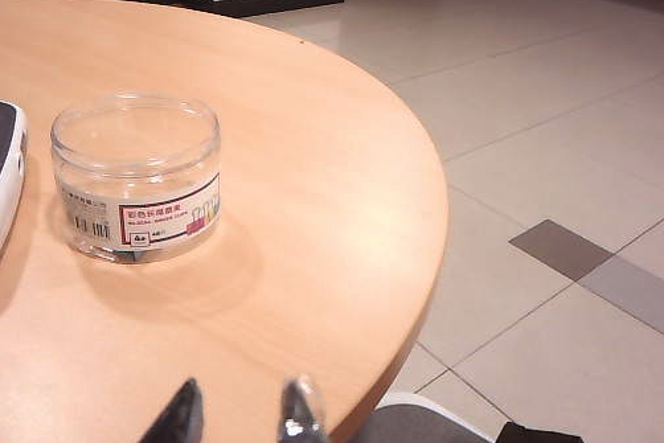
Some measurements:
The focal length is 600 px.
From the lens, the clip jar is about 33.5 cm away.
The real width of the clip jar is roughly 9.1 cm.
